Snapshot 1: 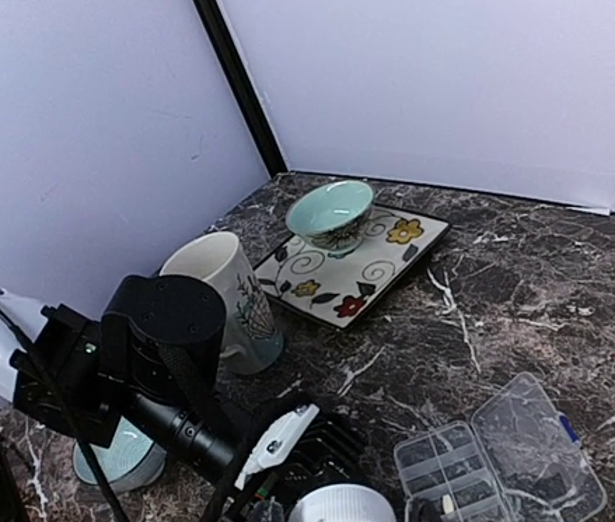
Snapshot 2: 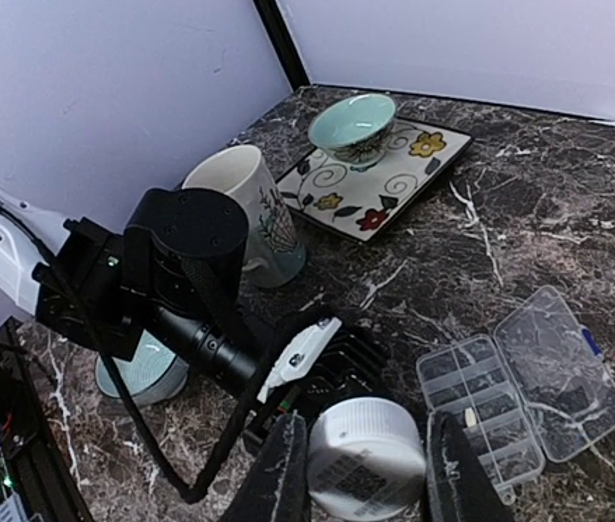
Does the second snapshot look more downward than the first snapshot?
yes

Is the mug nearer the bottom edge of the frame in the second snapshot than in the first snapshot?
no

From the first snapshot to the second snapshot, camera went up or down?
down

